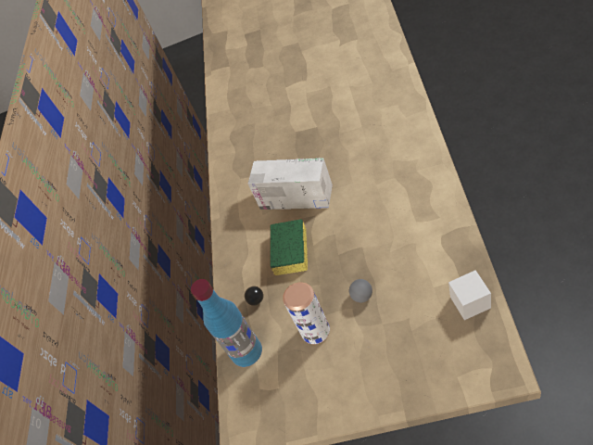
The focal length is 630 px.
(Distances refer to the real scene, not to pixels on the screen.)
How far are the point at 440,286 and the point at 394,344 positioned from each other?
0.454 ft

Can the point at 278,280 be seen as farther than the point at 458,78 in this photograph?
No

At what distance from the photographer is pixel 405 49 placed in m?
1.542

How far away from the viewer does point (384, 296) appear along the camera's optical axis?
1.147m

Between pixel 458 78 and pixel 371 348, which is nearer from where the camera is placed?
pixel 371 348

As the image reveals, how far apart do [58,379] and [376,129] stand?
0.827 metres

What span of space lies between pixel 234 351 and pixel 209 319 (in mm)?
102

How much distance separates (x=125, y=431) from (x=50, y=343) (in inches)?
12.37

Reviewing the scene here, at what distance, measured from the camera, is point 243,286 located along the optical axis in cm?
124.0

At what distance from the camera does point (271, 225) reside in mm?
1269

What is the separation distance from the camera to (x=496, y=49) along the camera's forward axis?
2735mm

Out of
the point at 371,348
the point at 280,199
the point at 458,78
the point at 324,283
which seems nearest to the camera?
the point at 371,348

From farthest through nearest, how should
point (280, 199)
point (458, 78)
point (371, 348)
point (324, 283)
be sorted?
point (458, 78) > point (280, 199) > point (324, 283) > point (371, 348)

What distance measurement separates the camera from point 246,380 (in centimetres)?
111.7

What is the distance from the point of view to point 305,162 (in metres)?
1.275

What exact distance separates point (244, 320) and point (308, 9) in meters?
1.022

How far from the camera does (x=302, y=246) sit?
1.219 m

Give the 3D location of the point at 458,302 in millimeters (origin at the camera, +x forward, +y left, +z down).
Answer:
(1067, -276, 137)

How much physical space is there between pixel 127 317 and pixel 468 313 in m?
0.842

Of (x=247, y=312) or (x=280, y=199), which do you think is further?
(x=280, y=199)

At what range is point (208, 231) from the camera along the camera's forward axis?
2.434 metres

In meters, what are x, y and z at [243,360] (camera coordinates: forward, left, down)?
(1.112, 0.094, 0.243)

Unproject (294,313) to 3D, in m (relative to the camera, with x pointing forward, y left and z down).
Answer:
(1.037, 0.004, 0.151)
